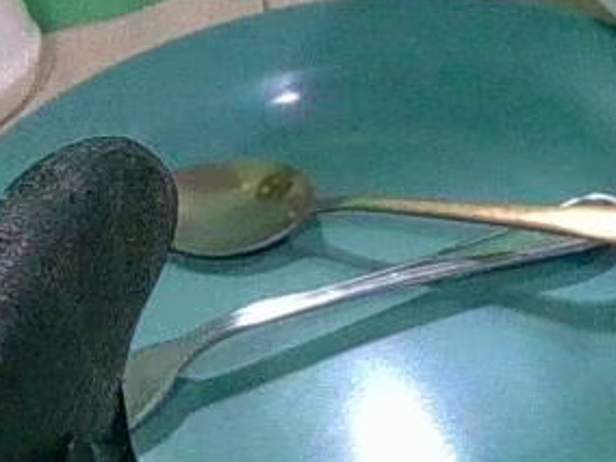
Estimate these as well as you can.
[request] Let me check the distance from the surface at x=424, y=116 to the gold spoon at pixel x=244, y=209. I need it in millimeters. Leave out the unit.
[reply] 71
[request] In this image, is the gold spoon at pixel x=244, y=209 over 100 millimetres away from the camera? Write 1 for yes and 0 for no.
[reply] 1
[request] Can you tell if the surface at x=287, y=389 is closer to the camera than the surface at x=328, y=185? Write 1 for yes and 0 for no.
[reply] 1
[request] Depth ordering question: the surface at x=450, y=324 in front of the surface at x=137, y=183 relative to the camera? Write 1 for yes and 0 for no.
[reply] 0
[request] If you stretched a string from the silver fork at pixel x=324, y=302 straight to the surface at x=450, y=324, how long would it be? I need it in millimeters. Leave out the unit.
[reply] 34
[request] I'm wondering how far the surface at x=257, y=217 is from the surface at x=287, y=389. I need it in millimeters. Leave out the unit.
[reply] 56
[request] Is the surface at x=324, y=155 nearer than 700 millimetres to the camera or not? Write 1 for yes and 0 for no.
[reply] 1
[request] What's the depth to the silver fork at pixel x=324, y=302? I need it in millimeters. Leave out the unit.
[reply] 241
